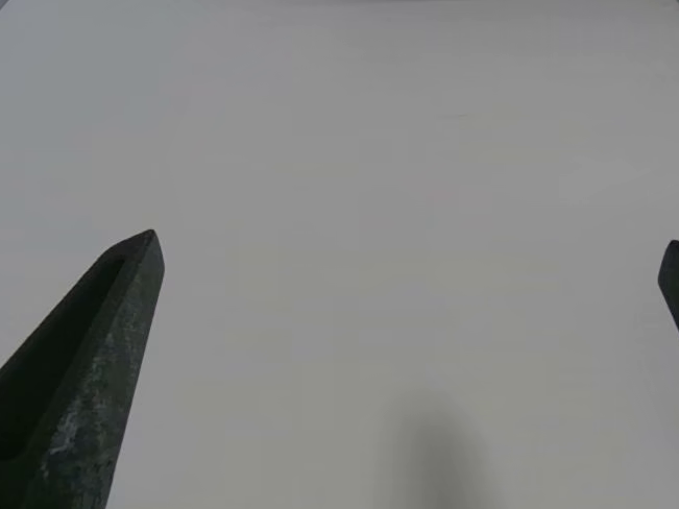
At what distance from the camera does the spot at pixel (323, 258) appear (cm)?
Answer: approx. 25.0 cm
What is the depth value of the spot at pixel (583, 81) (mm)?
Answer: approx. 323 mm
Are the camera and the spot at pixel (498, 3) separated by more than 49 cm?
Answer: no
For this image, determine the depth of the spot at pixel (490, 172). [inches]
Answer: approx. 10.9 in
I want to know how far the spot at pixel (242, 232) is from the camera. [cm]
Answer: approx. 26.4 cm
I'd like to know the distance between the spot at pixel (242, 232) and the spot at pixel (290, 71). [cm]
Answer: approx. 12.4 cm
